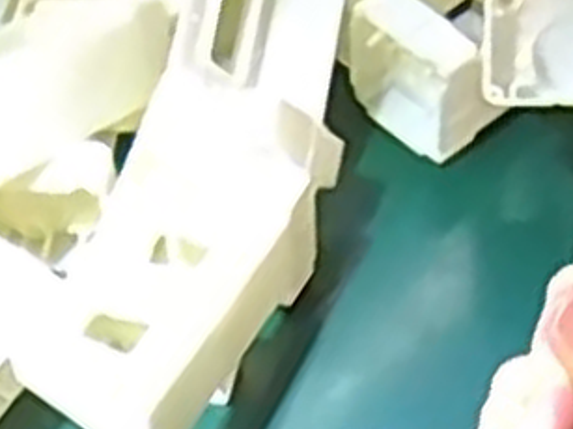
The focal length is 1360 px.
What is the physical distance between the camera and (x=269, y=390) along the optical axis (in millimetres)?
485

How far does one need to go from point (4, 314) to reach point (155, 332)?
0.049 metres

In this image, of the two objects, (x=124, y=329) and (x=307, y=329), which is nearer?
(x=124, y=329)

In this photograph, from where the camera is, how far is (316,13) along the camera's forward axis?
0.519 metres

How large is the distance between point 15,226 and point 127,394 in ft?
0.359

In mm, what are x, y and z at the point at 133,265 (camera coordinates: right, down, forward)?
(-51, 17, 450)

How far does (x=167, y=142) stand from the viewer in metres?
0.466

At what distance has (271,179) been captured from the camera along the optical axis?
1.500 ft

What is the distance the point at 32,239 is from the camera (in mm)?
511

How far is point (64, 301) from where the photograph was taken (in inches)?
17.37

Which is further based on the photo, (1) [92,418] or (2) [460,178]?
(2) [460,178]

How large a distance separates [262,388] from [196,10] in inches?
5.39

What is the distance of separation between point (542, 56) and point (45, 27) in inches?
7.14

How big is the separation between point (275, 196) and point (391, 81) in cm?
10.8

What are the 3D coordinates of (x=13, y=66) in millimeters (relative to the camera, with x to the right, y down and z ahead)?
(-97, -53, 477)

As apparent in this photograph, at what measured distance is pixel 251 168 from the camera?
458 millimetres

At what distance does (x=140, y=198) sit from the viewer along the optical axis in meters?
0.461

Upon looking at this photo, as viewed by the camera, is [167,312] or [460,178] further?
[460,178]

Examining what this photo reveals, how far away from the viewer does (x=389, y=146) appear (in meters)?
0.530

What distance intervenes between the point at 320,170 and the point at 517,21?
0.085 m

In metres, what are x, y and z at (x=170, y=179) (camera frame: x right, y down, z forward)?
(-0.039, -0.012, 0.461)
